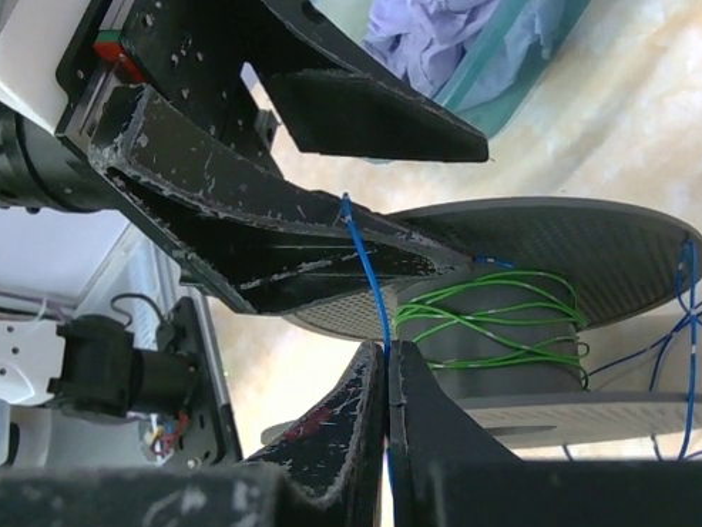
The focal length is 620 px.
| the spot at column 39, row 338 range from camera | 53.3 cm. |
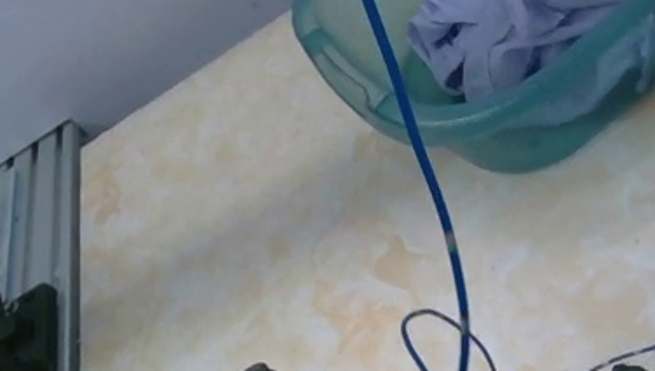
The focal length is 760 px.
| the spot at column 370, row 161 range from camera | 52.2 cm. |
